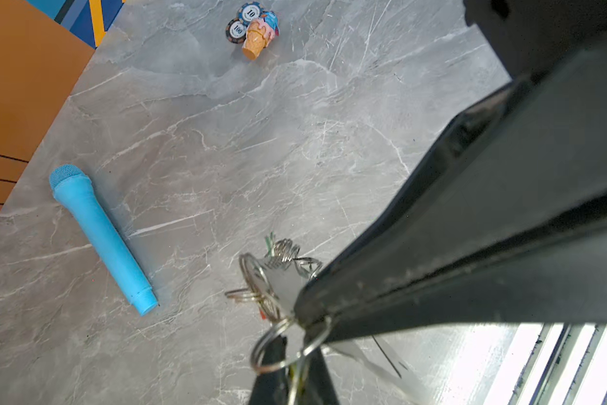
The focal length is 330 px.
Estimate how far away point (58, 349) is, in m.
0.461
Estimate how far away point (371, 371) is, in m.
0.377
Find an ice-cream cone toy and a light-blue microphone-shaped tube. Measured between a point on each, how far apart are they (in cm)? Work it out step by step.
Ice-cream cone toy: pixel (255, 28), depth ≈ 45.1 cm
Light-blue microphone-shaped tube: pixel (101, 238), depth ≈ 44.3 cm
Difference in the image plane ≈ 33.9 cm
Depth difference = 45.1 - 44.3 = 0.8 cm
Total distance = √(difference in the image plane² + depth difference²) = √(33.9² + 0.8²) = 33.9 cm
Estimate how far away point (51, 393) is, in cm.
45.1
